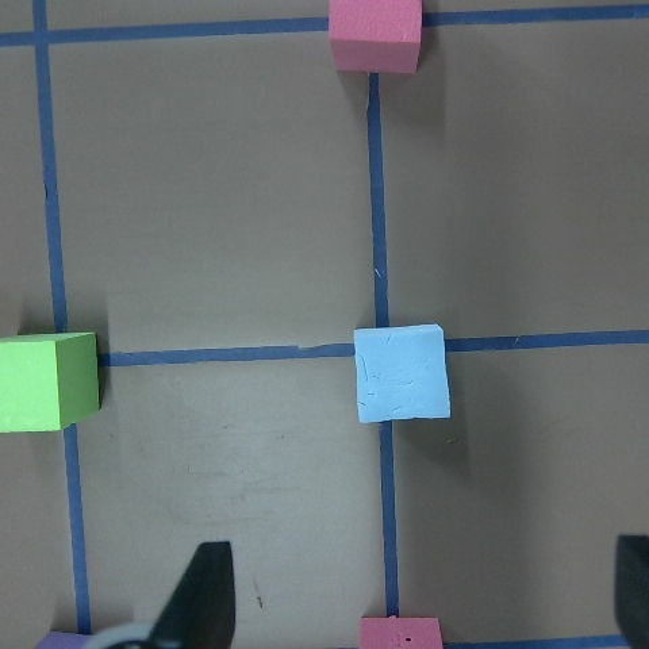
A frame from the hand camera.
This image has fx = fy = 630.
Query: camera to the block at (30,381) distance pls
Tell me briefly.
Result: 41.4cm or so.
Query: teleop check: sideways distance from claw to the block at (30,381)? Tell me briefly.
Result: Probably 23.9cm left.
